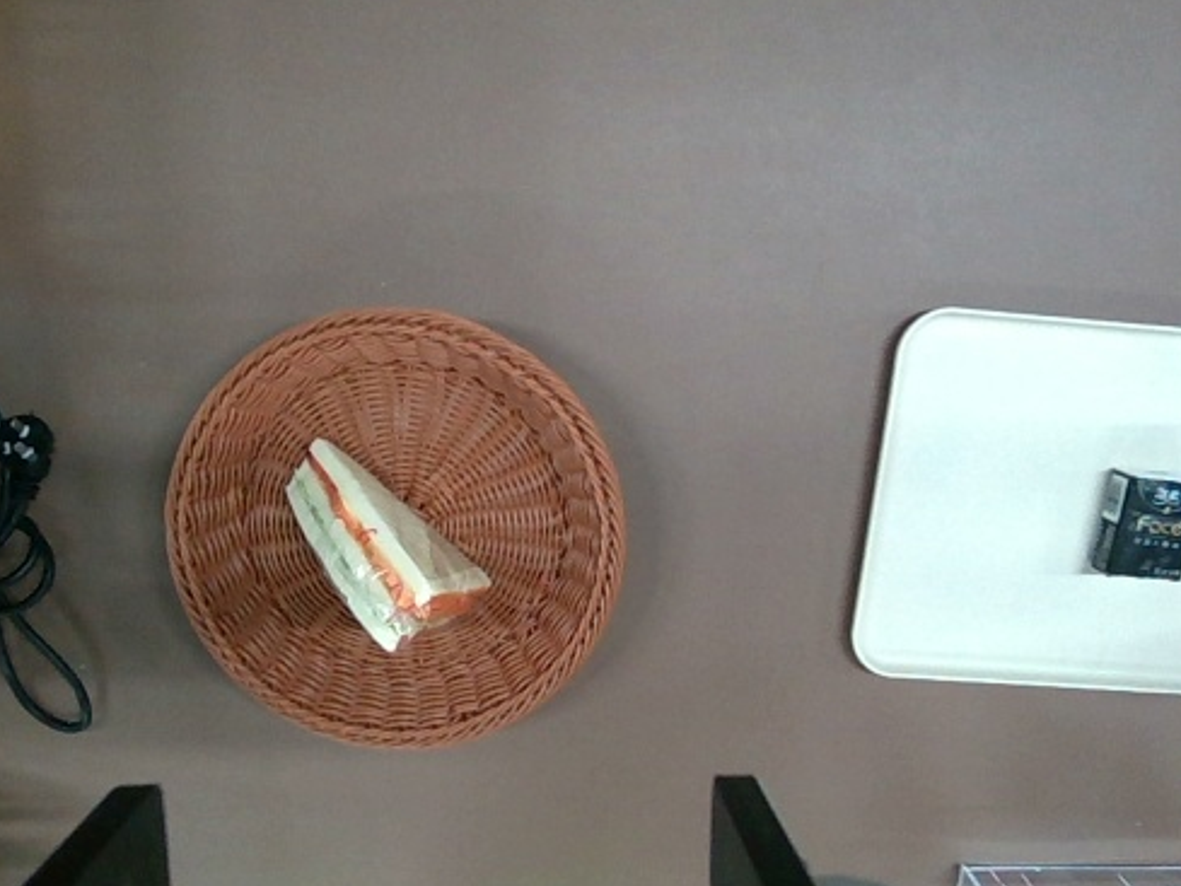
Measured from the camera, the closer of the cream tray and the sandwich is the sandwich.
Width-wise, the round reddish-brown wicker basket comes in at 291 mm.
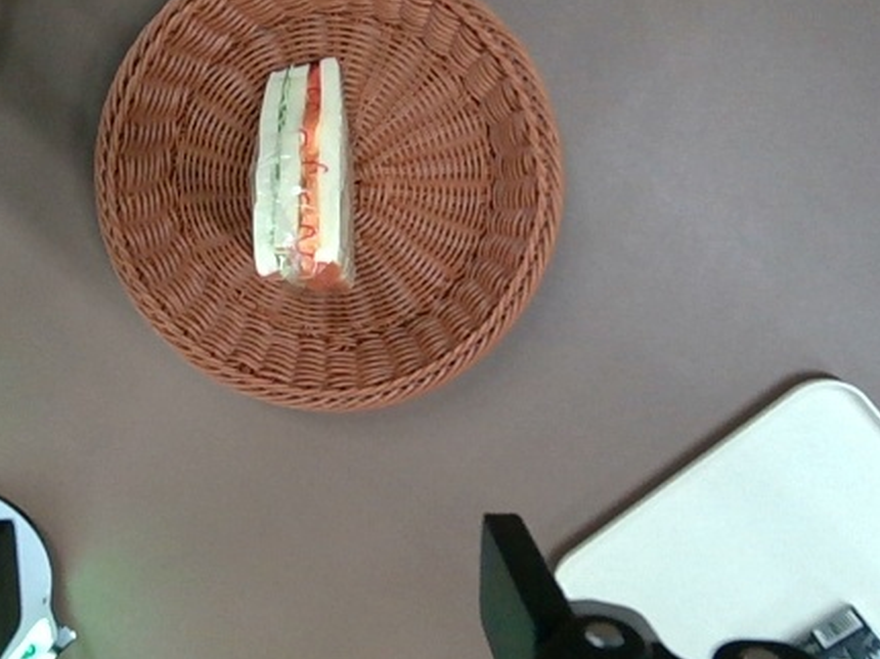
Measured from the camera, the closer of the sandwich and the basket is the sandwich.
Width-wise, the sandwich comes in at 56 mm.
